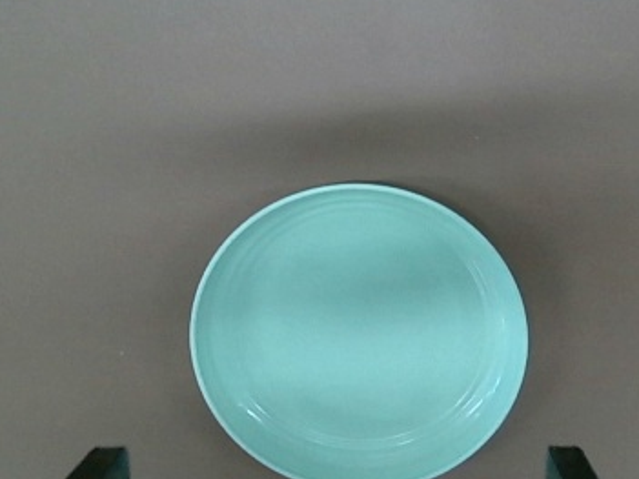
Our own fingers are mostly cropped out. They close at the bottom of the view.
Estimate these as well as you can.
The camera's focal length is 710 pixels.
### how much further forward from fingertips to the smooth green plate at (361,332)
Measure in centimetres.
Around 26.6 centimetres.

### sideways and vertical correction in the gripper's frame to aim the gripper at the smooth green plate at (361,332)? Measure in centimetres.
0.4 centimetres left, 4.5 centimetres down.

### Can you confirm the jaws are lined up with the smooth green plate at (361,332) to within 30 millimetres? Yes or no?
No.

